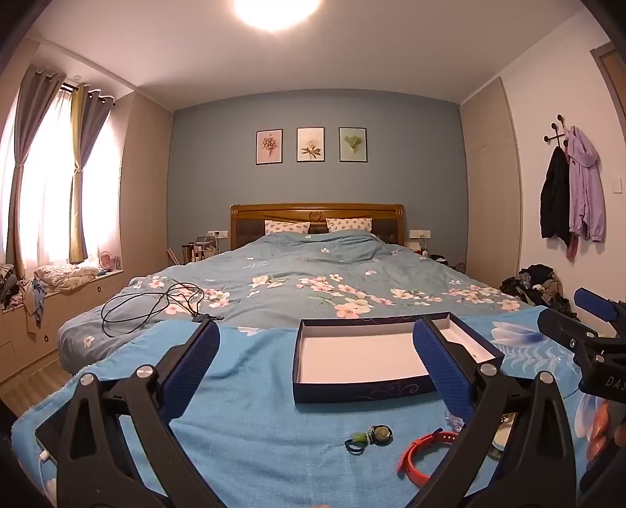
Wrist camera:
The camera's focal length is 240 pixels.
Tell me the distance from the viewpoint to the spot at 161,342.
a: 0.2 m b: 0.1 m c: 0.3 m
c
Give me the range from the camera to the spot at 275,220.
a: 1.3 m b: 2.4 m
b
Between the spot at 161,342 and the spot at 336,270, what's the distance?
a: 1.8 m b: 0.9 m
b
From where the camera is, is the spot at 305,211 the more distant one compared to the spot at 336,270?
a: Yes b: No
a
Tell me how far it is between the spot at 275,220 and the spot at 263,134.
a: 1.8 m b: 1.0 m c: 3.3 m
b
